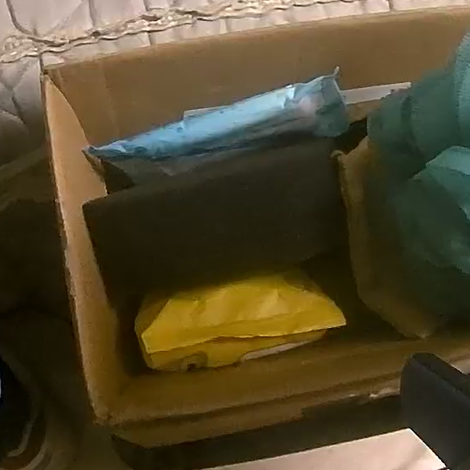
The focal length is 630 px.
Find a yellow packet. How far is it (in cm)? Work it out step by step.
Position in the image: (227, 323)
Edges: (139, 340), (333, 303)
Span in pixels = √((333 − 139)² + (340 − 303)²) = 197 px
True span ≈ 8.2 cm
Depth = focal length × true span / span in pixels = 630 × 8.2 / 197 = 26.2 cm
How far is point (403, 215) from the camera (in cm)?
22.7
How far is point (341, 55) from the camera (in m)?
0.288
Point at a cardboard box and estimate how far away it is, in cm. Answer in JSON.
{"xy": [105, 98], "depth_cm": 28.6}
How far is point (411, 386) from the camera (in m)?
0.122
